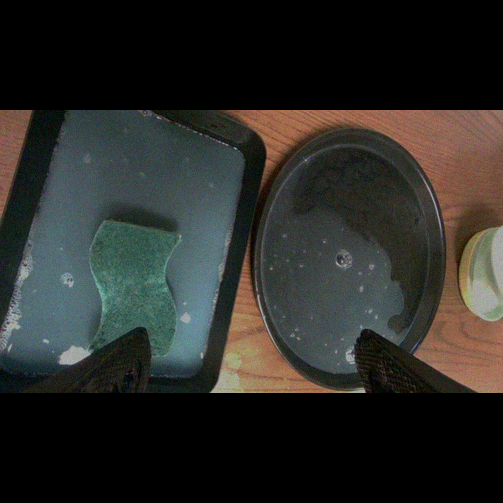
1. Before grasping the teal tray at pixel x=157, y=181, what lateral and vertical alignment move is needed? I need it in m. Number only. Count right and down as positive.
(-0.094, -0.025)
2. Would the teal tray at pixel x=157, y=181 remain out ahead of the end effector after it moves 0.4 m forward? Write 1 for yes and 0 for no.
0
